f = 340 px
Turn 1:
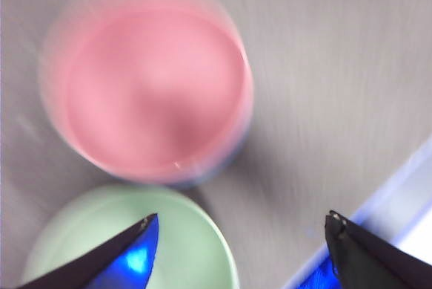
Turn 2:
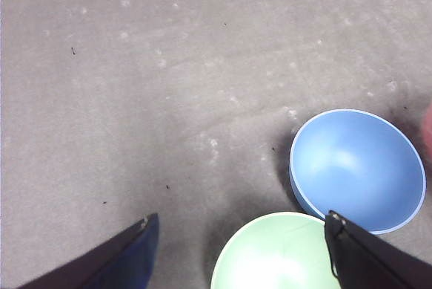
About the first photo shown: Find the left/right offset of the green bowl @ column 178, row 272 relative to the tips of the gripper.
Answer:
5.8 cm left
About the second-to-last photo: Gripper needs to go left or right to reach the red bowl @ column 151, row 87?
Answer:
Left
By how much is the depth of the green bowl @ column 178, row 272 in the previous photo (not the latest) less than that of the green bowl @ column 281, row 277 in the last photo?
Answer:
6.7 cm
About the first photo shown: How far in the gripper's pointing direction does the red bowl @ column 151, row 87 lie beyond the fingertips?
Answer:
21.1 cm
